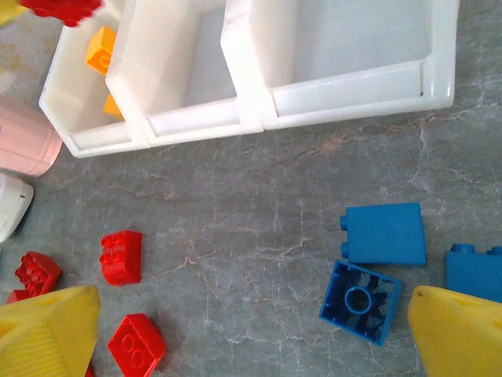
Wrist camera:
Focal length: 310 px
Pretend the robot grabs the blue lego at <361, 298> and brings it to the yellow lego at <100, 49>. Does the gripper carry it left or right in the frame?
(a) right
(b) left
b
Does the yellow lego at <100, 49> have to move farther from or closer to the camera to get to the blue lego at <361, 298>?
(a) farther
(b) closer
b
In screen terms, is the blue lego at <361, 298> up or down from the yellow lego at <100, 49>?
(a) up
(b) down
b
